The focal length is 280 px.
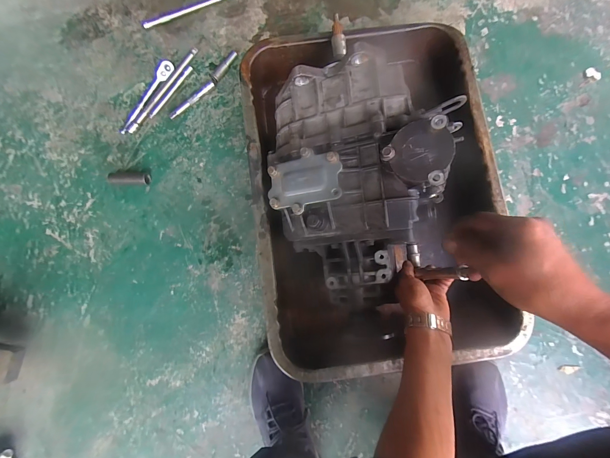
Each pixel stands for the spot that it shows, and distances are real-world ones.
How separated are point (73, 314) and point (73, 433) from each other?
0.223 meters

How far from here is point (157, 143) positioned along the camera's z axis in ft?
2.038

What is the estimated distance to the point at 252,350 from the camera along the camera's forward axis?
0.559 metres

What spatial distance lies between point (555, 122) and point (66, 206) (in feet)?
3.557

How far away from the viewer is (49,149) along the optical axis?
2.011ft

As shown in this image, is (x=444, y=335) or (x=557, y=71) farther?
(x=557, y=71)

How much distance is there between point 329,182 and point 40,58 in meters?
0.763

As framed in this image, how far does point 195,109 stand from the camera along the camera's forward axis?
631mm

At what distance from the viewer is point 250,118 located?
51.8 centimetres

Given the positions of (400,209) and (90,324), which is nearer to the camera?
(400,209)

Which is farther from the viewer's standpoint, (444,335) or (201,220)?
(201,220)

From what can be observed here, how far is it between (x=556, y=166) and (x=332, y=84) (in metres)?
0.528

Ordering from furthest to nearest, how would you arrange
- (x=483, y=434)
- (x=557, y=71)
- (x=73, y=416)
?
1. (x=557, y=71)
2. (x=73, y=416)
3. (x=483, y=434)

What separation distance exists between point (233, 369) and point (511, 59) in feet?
2.999

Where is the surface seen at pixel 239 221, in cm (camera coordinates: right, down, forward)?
(-14.0, -1.7, 59.1)

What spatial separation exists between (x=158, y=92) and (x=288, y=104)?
1.125 ft

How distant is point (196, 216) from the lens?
596mm

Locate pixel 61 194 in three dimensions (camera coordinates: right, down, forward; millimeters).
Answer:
(-532, -76, 602)

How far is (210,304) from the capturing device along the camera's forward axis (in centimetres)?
57.1

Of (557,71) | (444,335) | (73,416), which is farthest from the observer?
(557,71)

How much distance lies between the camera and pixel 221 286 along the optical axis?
0.575 meters

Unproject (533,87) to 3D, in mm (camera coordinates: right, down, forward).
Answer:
(506, -313, 611)

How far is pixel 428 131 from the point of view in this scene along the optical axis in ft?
1.114
